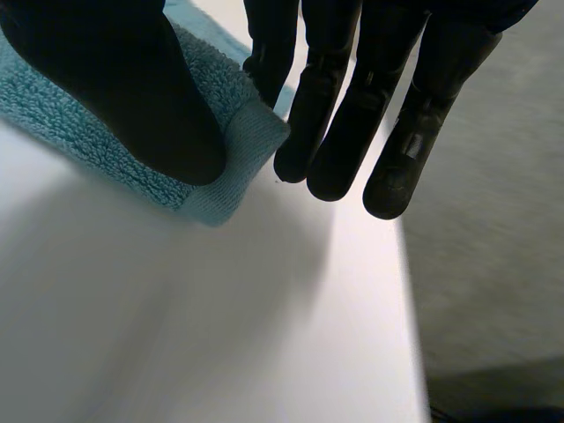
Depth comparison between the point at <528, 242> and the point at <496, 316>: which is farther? Probably the point at <496, 316>.
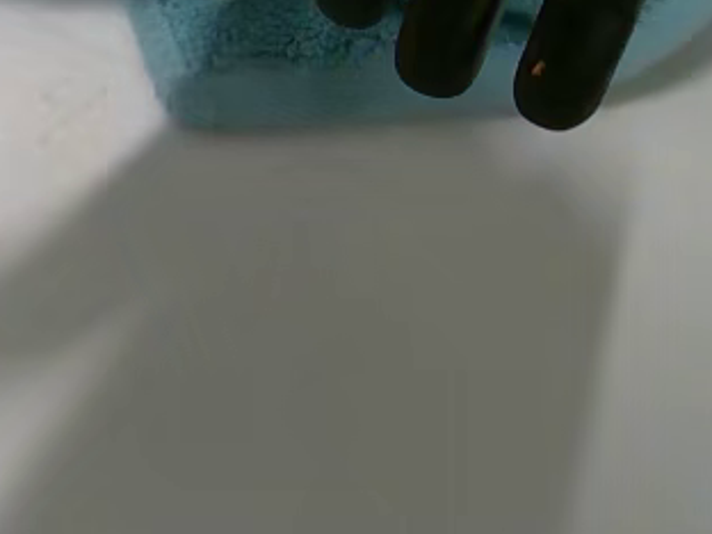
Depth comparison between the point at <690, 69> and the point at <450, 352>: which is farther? Probably the point at <690, 69>.
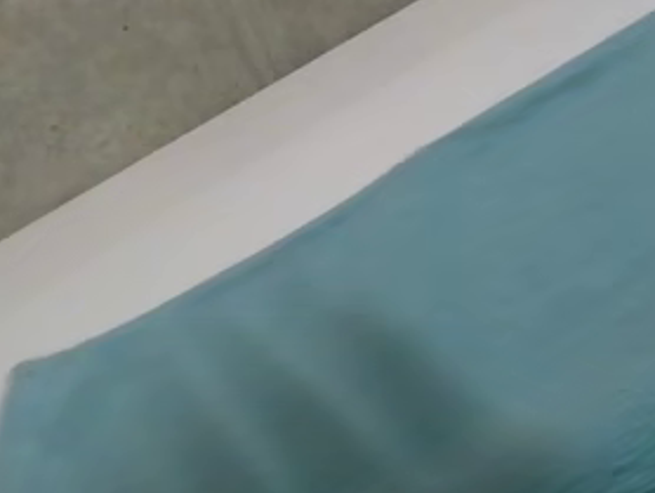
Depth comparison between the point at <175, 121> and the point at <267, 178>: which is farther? Probably the point at <175, 121>.
